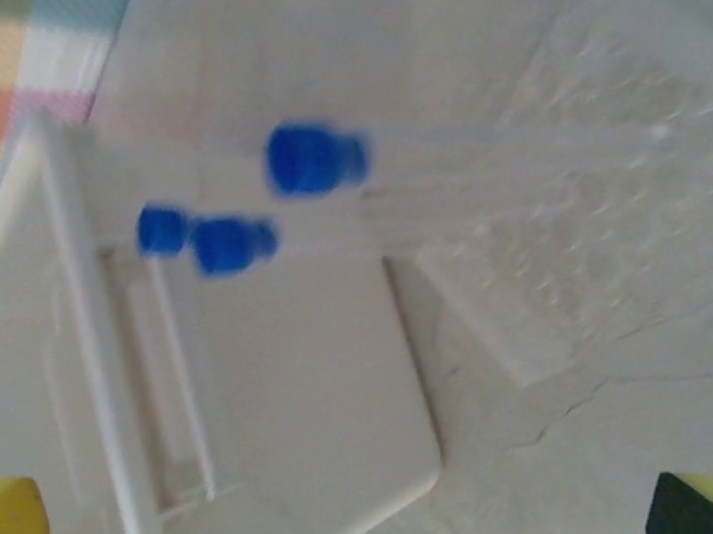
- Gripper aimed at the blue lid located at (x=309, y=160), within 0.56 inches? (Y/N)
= N
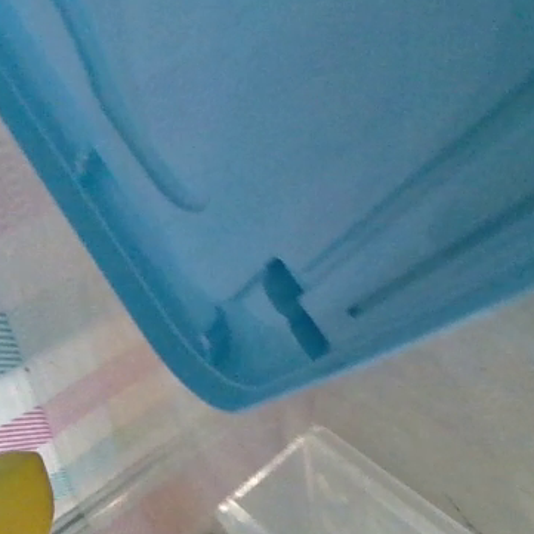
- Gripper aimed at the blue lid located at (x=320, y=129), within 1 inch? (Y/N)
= N
